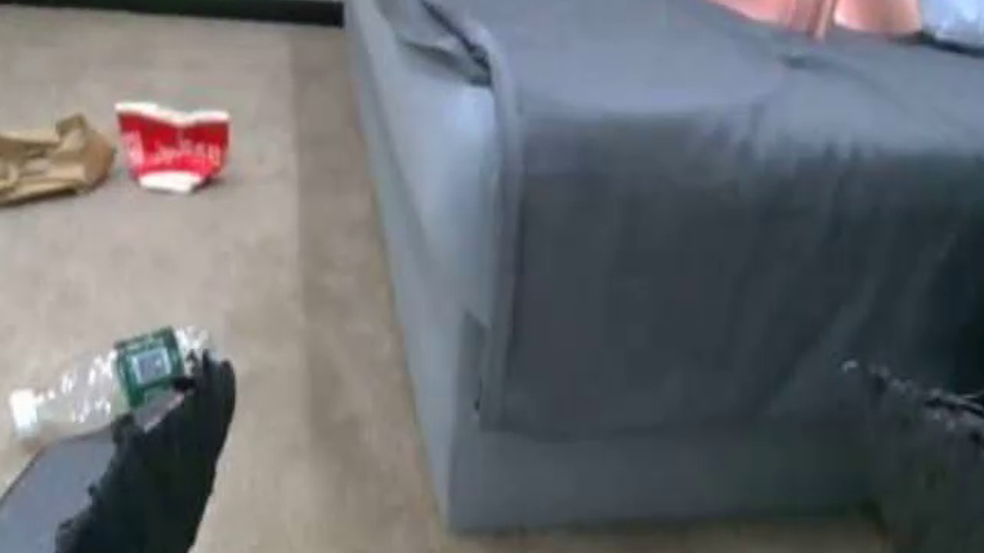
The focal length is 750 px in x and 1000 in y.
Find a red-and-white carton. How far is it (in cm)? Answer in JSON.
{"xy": [172, 145], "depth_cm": 111.7}
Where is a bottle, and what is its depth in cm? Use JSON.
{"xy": [111, 378], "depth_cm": 71.2}
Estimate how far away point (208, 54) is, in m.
1.621
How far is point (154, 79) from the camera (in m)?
1.466
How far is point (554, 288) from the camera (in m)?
0.512
